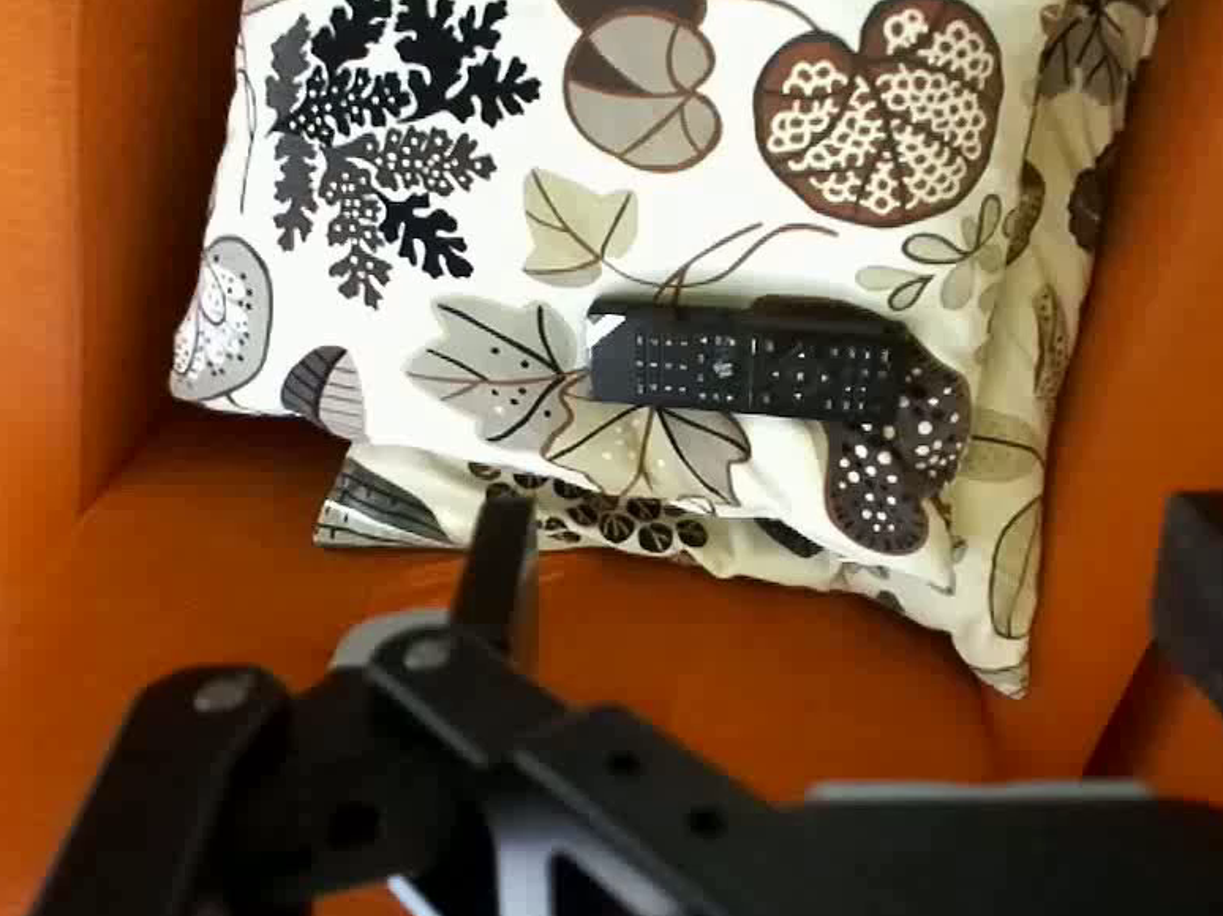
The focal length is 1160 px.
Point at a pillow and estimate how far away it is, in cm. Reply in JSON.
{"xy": [642, 172], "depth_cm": 55.1}
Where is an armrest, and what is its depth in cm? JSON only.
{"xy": [11, 210], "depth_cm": 61.2}
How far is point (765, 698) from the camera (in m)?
0.649
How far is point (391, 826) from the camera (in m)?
0.116
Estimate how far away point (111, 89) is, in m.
0.597
